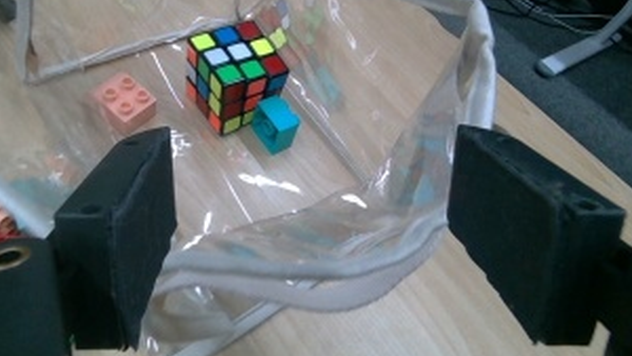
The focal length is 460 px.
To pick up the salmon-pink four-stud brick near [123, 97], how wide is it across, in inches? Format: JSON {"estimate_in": 1.6}
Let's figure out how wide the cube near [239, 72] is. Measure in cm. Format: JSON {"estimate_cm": 8.0}
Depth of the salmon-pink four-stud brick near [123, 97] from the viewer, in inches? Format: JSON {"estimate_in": 13.3}
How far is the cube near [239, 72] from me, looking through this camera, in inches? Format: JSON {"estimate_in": 12.8}
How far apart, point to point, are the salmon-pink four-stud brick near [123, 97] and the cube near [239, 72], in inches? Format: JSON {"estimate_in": 3.5}
